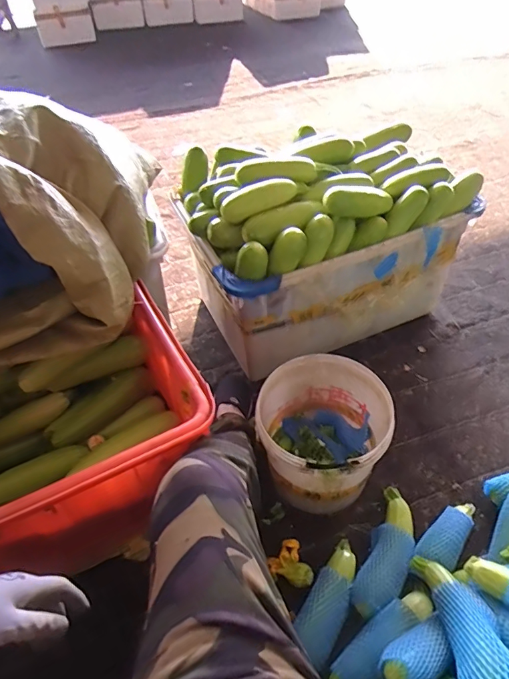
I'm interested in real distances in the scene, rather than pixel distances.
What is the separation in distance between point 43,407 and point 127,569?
36.7 cm

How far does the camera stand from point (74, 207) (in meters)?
0.76

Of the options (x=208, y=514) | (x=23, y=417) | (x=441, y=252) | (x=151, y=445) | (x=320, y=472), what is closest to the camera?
(x=208, y=514)

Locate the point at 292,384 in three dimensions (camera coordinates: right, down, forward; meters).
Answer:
(0.081, 0.097, 0.977)

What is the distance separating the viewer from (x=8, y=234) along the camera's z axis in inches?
33.26

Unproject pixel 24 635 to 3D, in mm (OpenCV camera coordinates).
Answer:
(-229, 294, 451)

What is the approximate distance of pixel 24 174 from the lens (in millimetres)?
694

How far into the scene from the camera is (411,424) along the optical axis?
3.600 ft

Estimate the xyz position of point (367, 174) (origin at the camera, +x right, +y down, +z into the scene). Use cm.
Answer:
(26.4, -38.6, 105.7)

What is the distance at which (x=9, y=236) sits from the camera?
33.42 inches

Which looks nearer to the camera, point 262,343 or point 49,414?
point 49,414

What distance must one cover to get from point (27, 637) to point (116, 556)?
0.47m

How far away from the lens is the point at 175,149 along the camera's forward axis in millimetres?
2260

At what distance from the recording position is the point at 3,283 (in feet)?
3.09

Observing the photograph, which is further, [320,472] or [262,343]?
[262,343]

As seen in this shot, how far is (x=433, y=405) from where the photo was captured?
113.8 centimetres

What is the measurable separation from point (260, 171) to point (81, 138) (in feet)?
1.28

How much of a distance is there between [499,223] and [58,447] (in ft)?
5.34

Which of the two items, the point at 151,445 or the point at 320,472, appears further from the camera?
the point at 320,472

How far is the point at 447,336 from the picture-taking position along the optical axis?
1.30 m

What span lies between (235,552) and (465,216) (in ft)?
3.09

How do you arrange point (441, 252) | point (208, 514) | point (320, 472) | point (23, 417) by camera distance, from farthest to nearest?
point (441, 252)
point (23, 417)
point (320, 472)
point (208, 514)

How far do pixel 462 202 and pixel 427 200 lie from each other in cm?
13.3
